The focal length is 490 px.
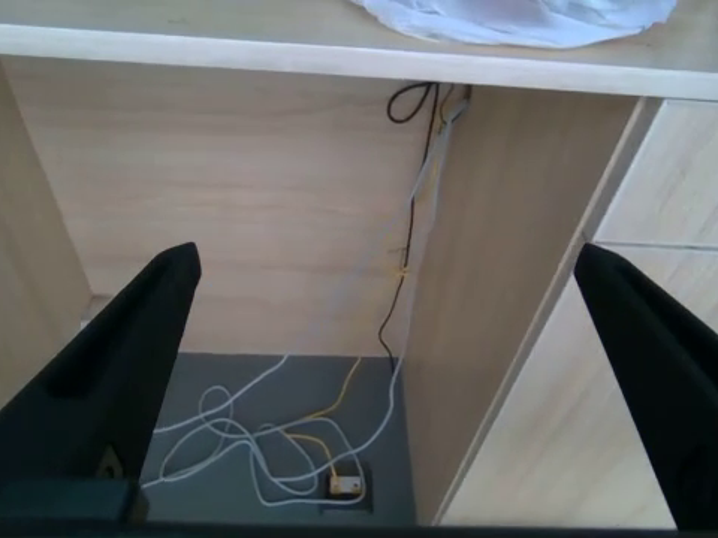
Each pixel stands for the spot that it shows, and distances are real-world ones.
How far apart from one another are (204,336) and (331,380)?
1.107 feet

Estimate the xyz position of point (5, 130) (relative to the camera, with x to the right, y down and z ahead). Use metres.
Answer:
(-0.577, -0.226, 0.810)

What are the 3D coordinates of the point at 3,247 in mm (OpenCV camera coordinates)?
(-588, -36, 818)

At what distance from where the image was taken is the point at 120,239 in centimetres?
103.5

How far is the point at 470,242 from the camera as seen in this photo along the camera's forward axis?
2.487 feet

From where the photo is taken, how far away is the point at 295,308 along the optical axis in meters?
1.187

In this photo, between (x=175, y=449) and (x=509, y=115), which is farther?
(x=175, y=449)

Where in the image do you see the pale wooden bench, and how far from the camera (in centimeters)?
[177,54], 31.2 centimeters

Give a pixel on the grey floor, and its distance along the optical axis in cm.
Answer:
[214, 380], 122.9 cm

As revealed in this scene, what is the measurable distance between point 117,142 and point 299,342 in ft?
2.077

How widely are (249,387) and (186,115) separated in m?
0.661

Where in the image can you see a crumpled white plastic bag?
(513,15)

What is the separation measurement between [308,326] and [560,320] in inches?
31.56

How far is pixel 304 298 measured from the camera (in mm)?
1164

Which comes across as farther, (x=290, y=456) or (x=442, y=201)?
(x=290, y=456)

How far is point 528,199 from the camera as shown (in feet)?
1.847

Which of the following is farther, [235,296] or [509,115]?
[235,296]

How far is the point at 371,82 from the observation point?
2.748 feet

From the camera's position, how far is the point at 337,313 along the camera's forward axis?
1.203 metres

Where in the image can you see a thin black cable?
[409,227]

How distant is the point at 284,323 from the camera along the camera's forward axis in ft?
4.016
